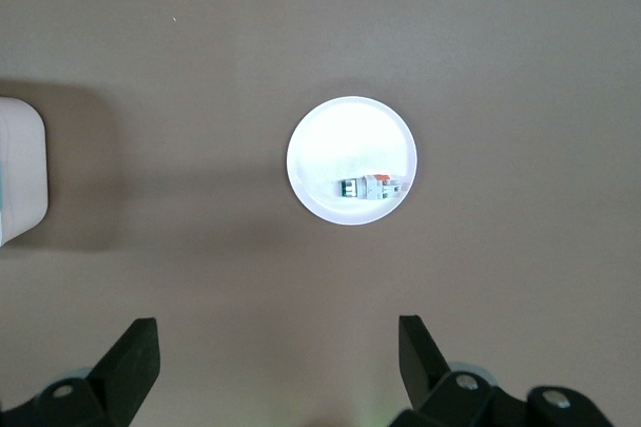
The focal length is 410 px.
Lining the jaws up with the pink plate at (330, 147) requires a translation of 0.050 m right and 0.051 m up.
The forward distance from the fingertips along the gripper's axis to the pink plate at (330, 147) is 0.434 m.
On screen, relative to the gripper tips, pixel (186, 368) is lower.
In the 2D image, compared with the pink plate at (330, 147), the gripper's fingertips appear lower.
